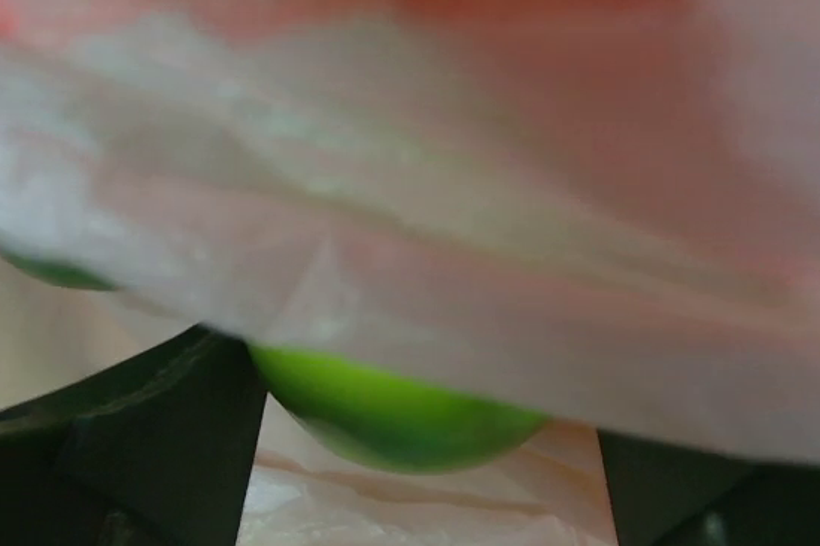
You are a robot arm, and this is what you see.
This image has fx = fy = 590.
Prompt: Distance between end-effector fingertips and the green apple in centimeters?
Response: Looks like 4.6 cm.

